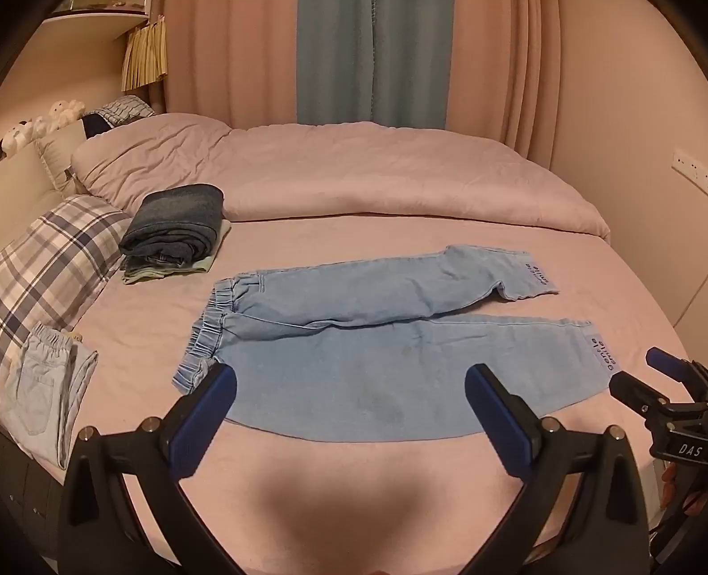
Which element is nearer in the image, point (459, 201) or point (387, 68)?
point (459, 201)

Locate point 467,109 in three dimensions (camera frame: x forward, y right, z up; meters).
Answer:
(1.174, 0.612, 0.964)

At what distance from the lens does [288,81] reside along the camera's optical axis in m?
1.03

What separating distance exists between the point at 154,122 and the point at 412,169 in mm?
974

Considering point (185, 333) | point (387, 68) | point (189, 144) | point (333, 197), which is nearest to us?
point (185, 333)

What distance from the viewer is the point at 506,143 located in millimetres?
1281

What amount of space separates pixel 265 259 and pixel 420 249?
30.8 centimetres

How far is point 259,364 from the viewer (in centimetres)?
32.6

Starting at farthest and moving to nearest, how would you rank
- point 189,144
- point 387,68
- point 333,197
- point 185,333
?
point 387,68
point 189,144
point 333,197
point 185,333

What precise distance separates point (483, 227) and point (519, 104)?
1192 mm

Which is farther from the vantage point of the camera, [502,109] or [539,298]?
[502,109]

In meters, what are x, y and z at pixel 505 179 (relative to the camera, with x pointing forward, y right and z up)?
(0.713, 0.466, 0.334)

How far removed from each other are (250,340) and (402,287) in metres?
0.22

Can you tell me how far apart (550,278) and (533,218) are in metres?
0.24

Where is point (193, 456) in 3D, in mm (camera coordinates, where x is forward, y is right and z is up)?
(66, -53, -55)

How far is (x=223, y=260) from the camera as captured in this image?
0.52 metres

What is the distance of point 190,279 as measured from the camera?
1.546 ft

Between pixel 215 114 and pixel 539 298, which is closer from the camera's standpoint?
pixel 539 298

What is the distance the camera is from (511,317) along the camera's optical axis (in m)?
0.40

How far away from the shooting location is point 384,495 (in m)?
0.21

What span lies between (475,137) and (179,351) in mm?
1459

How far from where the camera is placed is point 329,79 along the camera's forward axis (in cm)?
102.7

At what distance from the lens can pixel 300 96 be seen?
3.555ft
